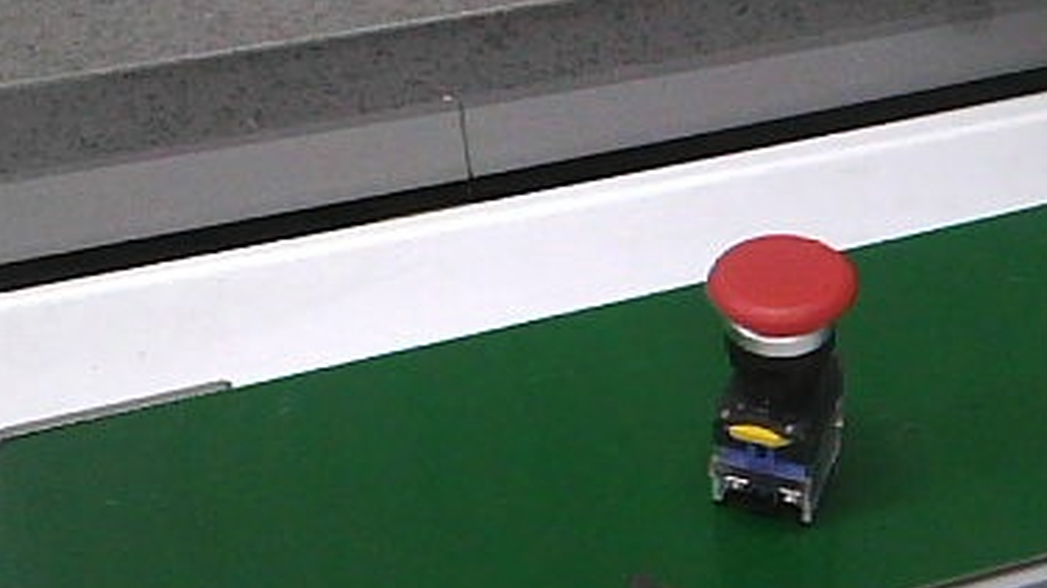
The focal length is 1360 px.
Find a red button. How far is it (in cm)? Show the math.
Location: (783, 285)
Edges: (708, 287), (859, 287)
Size in the image = 859 - 708 = 151 px
Real size ~ 3.7 cm
Depth = focal length * real size / size in the image = 1360 * 3.7 / 151 = 33.3 cm
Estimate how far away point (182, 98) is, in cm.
57.5
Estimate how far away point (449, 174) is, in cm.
63.5
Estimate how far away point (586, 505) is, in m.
0.40
